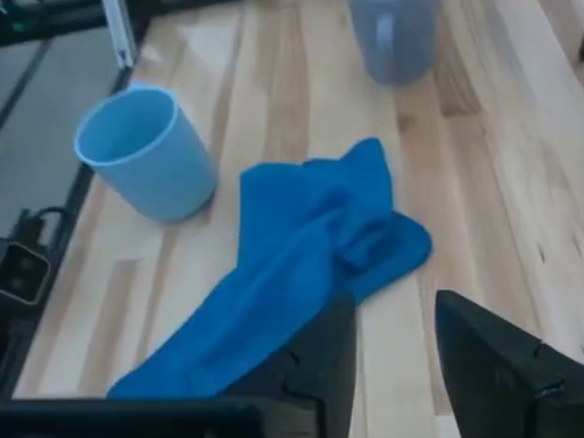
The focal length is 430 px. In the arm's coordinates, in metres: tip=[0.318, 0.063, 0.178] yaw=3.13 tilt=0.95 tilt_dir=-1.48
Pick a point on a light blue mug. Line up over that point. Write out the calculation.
Light blue mug: at (165, 187)
Spot straight below the gripper: (417, 431)
Error right in the image ≈ -0.192 m
Error up in the image ≈ 0.182 m
Image right, in the arm's axes = (cos(yaw), sin(yaw)) = (cos(3.13), sin(3.13)) = (-1.000, 0.012)
Image up, in the arm's axes = (-sin(yaw), cos(yaw)) = (-0.012, -1.000)
Move = error right × image right + error up × image up = -0.192 × (-1.000, 0.012) + 0.182 × (-0.012, -1.000) = (0.190, -0.184) m
New position = tip + move = (0.318, 0.063) + (0.190, -0.184) = (0.508, -0.121) m
Distance to move = √(0.190² + (-0.184)²) = 0.264 m
Lined up already (within 0.02 m)? 0.264 ≥ 0.02, so no
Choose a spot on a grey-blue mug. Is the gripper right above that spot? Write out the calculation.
Grey-blue mug: at (393, 15)
Spot straight below the gripper: (417, 431)
Error right in the image ≈ 0.006 m, after correcting for the viewing angle (in raw pixels, the point is left of the landing spot)
Error up in the image ≈ 0.318 m
Image right, in the arm's axes = (cos(yaw), sin(yaw)) = (cos(3.13), sin(3.13)) = (-1.000, 0.012)
Image up, in the arm's axes = (-sin(yaw), cos(yaw)) = (-0.012, -1.000)
Move = error right × image right + error up × image up = 0.006 × (-1.000, 0.012) + 0.318 × (-0.012, -1.000) = (-0.010, -0.318) m
New position = tip + move = (0.318, 0.063) + (-0.010, -0.318) = (0.308, -0.255) m
Distance to move = √((-0.010)² + (-0.318)²) = 0.318 m
Lined up (within 0.02 m)? 0.318 ≥ 0.02, so no
